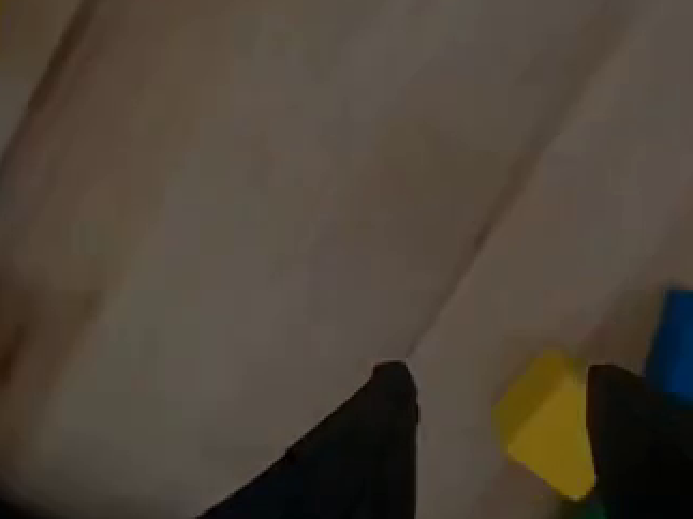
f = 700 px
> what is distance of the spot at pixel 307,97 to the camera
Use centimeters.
21.5
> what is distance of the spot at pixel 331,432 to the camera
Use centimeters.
7.7
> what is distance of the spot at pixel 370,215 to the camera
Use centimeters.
22.1
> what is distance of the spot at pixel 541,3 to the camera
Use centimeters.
20.3
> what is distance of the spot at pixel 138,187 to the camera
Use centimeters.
22.5
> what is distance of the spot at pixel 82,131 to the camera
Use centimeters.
22.3
